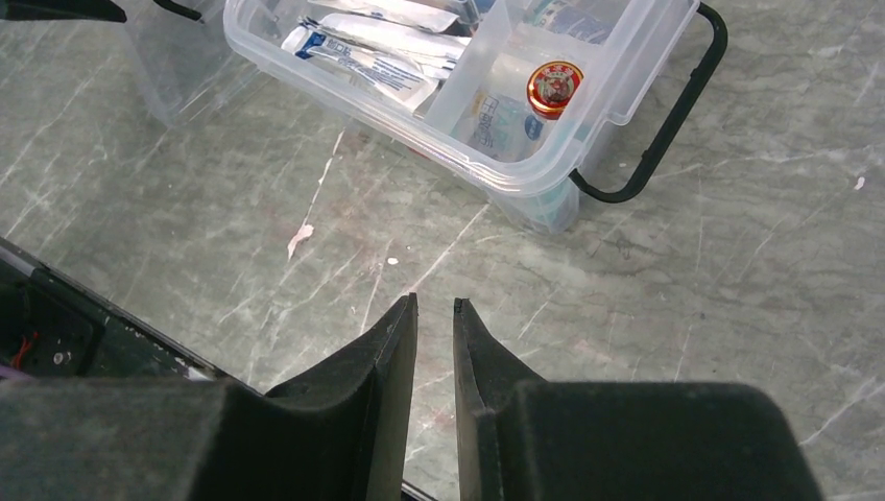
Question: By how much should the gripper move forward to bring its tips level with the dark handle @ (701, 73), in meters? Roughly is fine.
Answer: about 0.13 meters

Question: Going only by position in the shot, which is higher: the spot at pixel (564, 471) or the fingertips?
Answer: the fingertips

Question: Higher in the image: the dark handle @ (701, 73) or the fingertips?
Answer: the dark handle @ (701, 73)

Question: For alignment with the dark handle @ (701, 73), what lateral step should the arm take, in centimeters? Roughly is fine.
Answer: right 13 centimeters

